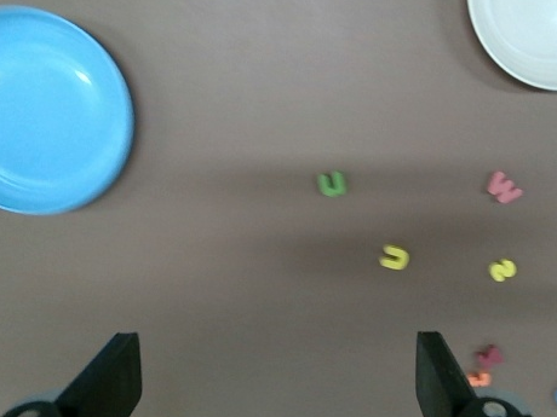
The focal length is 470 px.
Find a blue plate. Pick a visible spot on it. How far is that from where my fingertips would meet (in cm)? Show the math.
Where the fingertips would meet: at (279, 341), depth ≈ 16.4 cm
Blue plate: at (27, 108), depth ≈ 46.8 cm
Ahead = object depth - fingertip depth = 46.8 - 16.4 = 30.4 cm
Right of the fingertips ≈ -27.3 cm
Down from the fingertips ≈ -11.9 cm
Total distance = √(ahead² + right² + down²) = √(30.4² + (-27.3)² + (-11.9)²) = 42.6 cm
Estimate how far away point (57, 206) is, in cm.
47.3
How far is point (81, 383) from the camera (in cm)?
11.7
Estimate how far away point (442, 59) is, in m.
0.473
